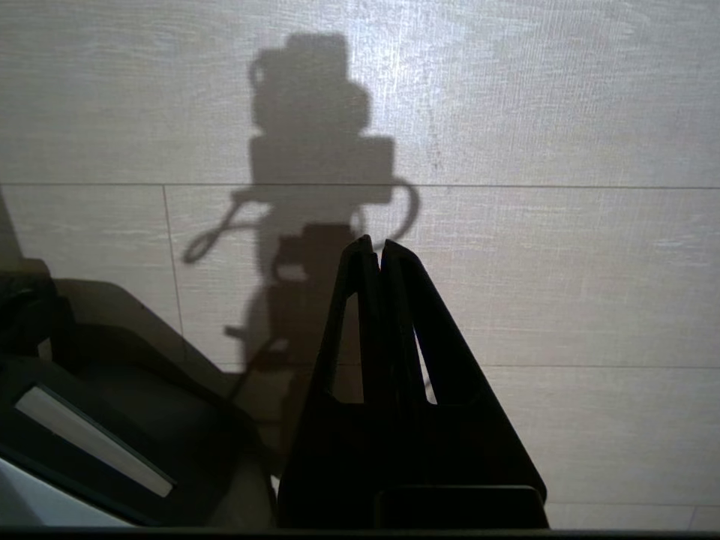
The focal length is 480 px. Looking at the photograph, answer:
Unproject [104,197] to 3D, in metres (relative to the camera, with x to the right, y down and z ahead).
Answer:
(-0.244, -0.069, 0.455)

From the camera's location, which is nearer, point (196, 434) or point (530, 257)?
point (196, 434)

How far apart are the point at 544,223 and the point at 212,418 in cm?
38.4

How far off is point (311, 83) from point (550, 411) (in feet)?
1.412

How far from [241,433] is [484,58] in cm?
45.1

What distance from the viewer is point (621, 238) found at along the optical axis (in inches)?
18.72

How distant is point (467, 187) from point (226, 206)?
228 mm

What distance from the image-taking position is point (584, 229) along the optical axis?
472 mm

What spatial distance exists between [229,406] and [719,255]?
53.0cm

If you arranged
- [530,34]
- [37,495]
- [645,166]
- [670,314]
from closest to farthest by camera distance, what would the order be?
[37,495] < [530,34] < [645,166] < [670,314]

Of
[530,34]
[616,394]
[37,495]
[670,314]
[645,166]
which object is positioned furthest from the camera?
[616,394]

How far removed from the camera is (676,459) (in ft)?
1.920

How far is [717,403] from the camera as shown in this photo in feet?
1.826

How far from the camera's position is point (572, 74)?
0.419 metres

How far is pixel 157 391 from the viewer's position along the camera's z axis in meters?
0.482

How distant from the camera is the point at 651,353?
526 millimetres

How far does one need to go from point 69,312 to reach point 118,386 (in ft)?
0.363

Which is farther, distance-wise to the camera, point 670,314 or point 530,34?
point 670,314

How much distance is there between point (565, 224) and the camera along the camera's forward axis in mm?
469

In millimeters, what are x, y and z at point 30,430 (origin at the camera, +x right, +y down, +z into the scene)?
(-194, 95, 277)

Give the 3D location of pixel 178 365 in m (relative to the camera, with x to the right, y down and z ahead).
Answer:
(-0.200, 0.105, 0.526)

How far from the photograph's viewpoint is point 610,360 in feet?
1.733

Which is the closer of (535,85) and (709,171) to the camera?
(535,85)
